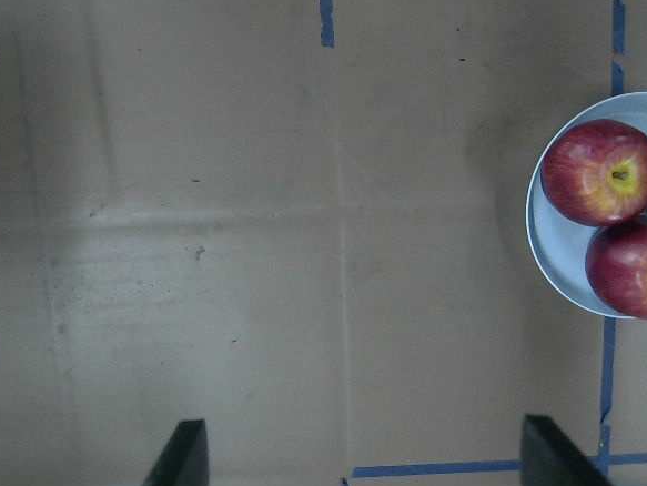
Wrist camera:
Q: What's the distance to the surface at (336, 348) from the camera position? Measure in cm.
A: 44.5 centimetres.
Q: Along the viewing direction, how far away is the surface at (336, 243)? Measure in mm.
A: 433 millimetres.
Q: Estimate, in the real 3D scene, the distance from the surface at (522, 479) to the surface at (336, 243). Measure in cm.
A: 29.9 centimetres.
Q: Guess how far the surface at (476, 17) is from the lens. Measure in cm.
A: 41.0 centimetres.
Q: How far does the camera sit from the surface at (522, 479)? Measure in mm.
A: 145 millimetres.
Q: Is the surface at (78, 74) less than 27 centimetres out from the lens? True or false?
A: False.
